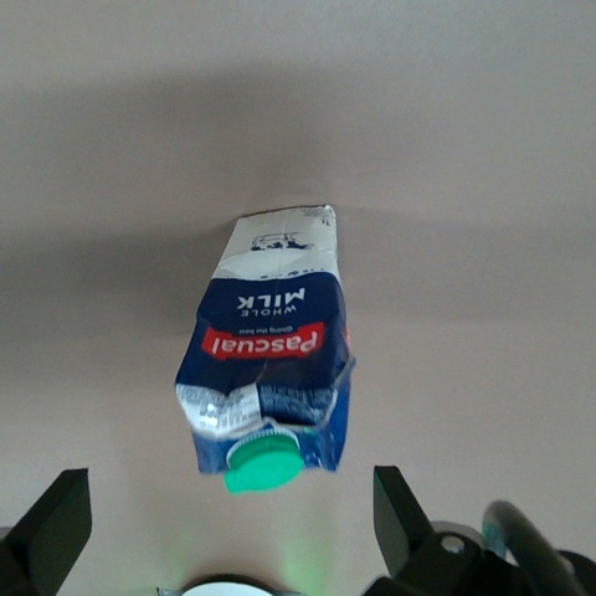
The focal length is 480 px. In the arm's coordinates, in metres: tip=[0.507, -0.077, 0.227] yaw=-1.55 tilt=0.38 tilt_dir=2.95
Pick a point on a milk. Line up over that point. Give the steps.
Milk: at (267, 359)
Where the gripper would land: (242, 411)
Gap right in the image ≈ 0.009 m
Gap up in the image ≈ 0.010 m
Image right, in the arm's axes = (cos(yaw), sin(yaw)) = (cos(-1.55), sin(-1.55)) = (0.021, -1.000)
Image up, in the arm's axes = (-sin(yaw), cos(yaw)) = (1.000, 0.021)
Move = gap right * image right + gap up * image up = 0.009 * (0.021, -1.000) + 0.010 * (1.000, 0.021) = (0.010, -0.009) m
Goal = tip + move = (0.507, -0.077) + (0.010, -0.009) = (0.517, -0.086) m
Distance to move = sqrt(0.010^2 + (-0.009)^2) = 0.013 m
Lined up before the move (within 0.02 m)? 0.013 < 0.02, so yes
